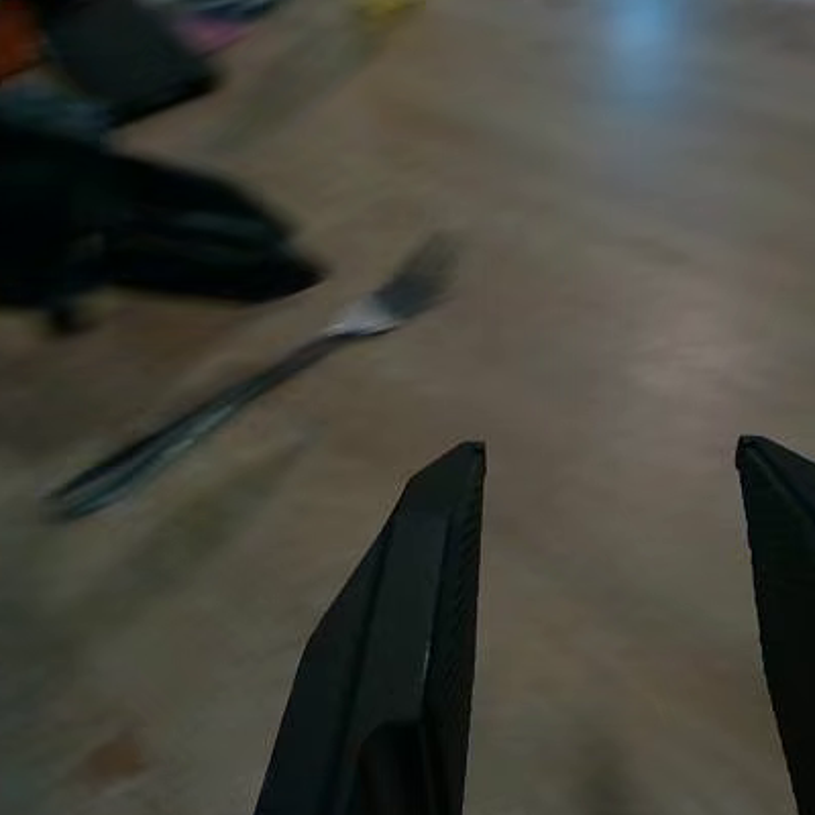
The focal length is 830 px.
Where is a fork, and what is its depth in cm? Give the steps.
Location: (416, 286)
Endpoints: (63, 519), (454, 256)
Apparent size = sqrt((454 - 63)^2 + (519 - 256)^2) = 471 px
Actual size ≈ 16.3 cm
Depth = focal length * actual size / apparent size = 830 * 16.3 / 471 = 28.7 cm
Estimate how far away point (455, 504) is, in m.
0.087
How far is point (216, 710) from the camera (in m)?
0.209
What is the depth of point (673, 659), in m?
0.206
